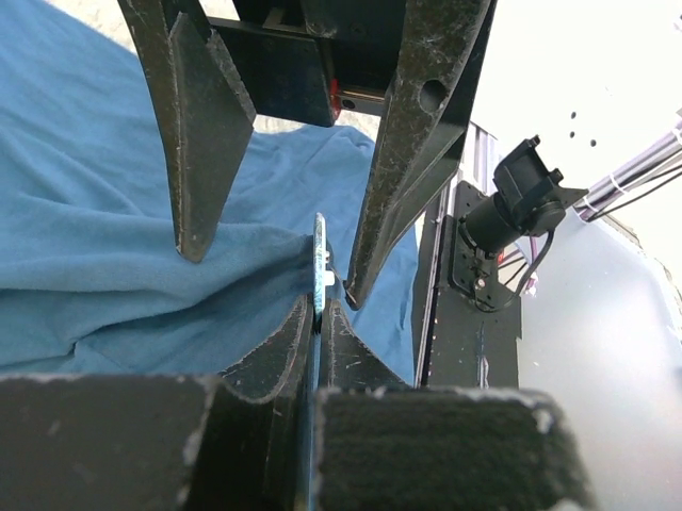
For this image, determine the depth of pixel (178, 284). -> 30.2 centimeters.
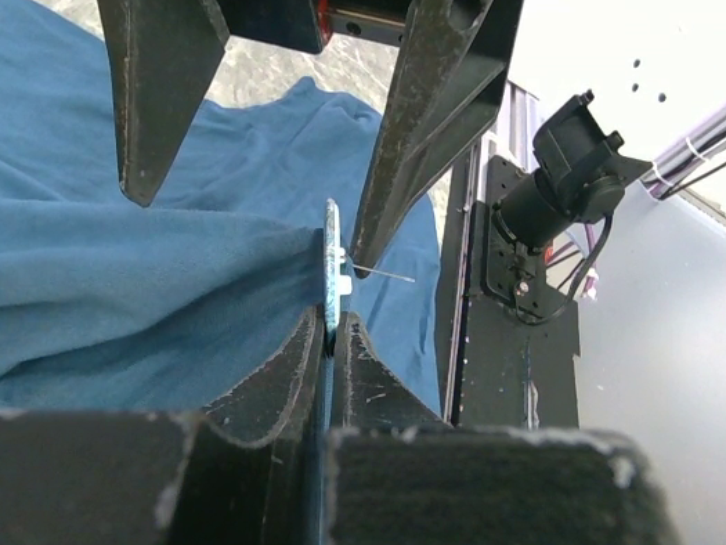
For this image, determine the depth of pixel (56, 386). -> 26.9 centimeters.
